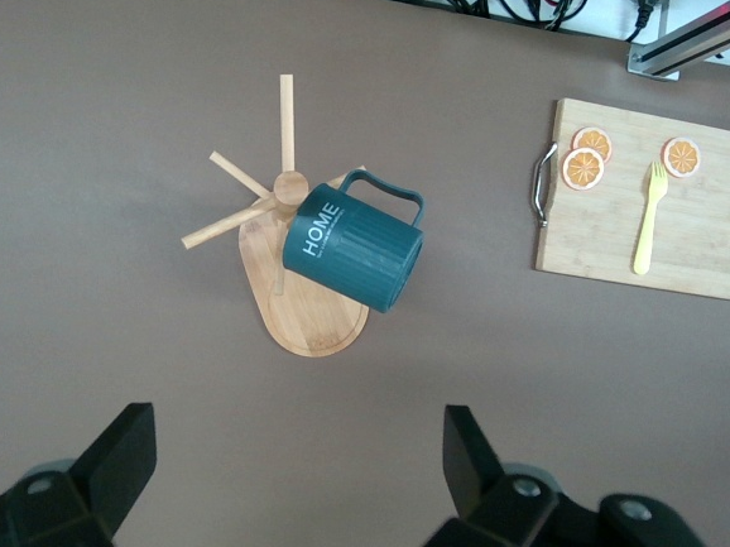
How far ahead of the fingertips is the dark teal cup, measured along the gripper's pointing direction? ~225 mm
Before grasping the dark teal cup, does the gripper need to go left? No
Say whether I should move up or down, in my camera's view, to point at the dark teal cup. Up
